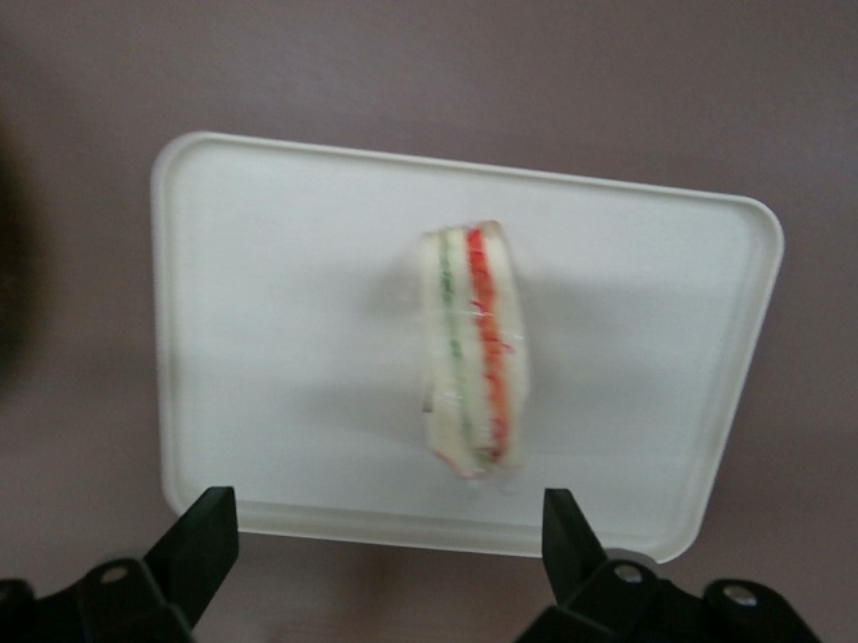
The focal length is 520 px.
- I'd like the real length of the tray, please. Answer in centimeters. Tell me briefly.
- Roughly 38.9 cm at its longest.
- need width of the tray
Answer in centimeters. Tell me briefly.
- Around 27.0 cm across.
